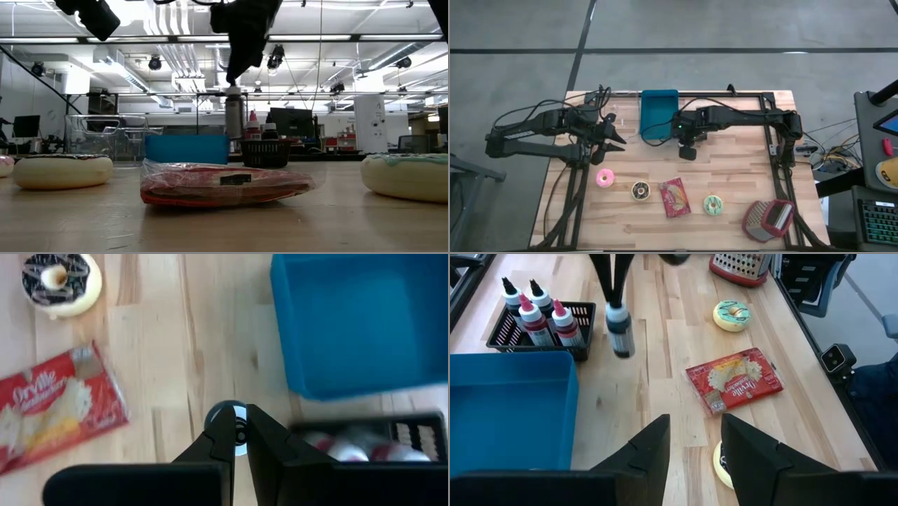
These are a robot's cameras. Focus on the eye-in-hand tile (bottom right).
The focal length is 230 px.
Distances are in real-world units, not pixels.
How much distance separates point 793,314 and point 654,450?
0.602 m

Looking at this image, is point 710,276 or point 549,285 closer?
point 549,285

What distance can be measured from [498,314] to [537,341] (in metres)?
0.171

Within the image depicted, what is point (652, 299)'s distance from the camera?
0.535m

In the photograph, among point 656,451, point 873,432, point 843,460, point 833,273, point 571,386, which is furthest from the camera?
point 833,273

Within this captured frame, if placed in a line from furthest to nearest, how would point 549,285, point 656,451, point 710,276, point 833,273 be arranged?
point 833,273, point 710,276, point 549,285, point 656,451

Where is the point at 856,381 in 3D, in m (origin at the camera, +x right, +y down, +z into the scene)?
(0.351, 0.003, 0.430)

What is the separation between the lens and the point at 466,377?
1.176 feet

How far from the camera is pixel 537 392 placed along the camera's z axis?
0.377 m

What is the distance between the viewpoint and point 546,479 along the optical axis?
1.36 inches

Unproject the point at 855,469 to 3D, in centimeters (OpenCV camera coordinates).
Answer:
(29.1, 14.3, 35.7)

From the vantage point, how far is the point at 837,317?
1.975 m

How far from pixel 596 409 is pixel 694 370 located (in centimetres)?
18.4

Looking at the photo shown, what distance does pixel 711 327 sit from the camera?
19.79 inches

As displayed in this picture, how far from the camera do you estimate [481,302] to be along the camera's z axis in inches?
18.75

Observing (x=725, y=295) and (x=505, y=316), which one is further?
(x=725, y=295)

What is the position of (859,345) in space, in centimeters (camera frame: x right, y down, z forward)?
(148.6, -27.5, 180.0)

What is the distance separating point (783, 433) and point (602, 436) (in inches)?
11.60

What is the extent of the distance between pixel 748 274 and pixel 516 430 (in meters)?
0.591

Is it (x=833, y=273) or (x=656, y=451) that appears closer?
(x=656, y=451)

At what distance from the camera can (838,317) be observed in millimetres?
1975

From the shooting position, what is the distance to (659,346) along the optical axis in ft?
1.505

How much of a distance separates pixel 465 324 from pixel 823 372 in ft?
2.342
